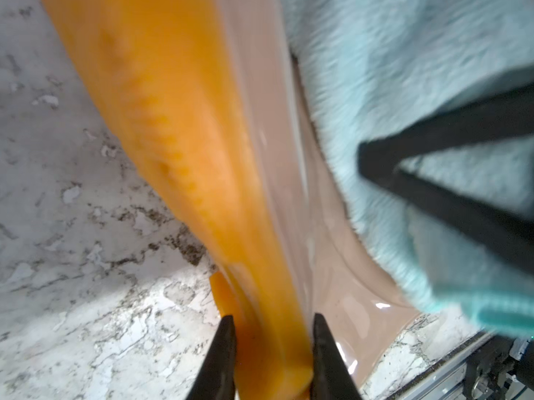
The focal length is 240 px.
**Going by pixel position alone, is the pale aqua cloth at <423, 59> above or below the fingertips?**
above

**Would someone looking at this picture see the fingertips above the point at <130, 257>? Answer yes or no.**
no

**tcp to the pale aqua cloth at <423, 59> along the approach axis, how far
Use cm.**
about 1.5 cm

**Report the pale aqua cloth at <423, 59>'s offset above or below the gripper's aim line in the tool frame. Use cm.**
up: 8.7 cm

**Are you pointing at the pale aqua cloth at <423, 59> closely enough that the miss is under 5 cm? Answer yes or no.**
no

